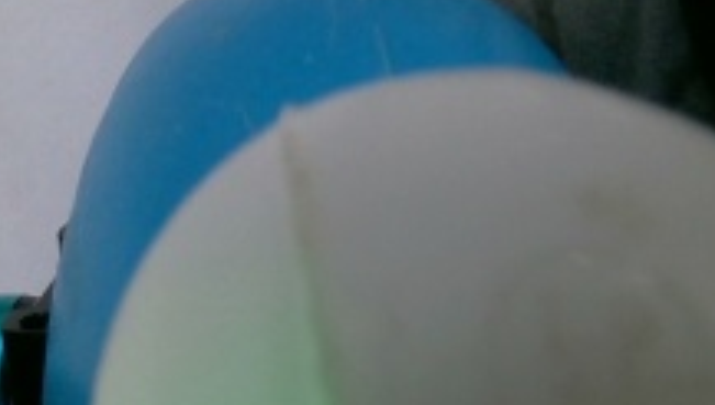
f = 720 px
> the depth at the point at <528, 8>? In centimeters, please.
35.1
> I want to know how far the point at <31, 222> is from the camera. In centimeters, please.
20.7
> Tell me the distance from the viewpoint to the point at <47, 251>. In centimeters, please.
20.5
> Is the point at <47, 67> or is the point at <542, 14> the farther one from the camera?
point at <542, 14>
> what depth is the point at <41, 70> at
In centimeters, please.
21.9
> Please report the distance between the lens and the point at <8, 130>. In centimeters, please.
21.2
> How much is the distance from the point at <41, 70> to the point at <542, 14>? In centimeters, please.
23.2
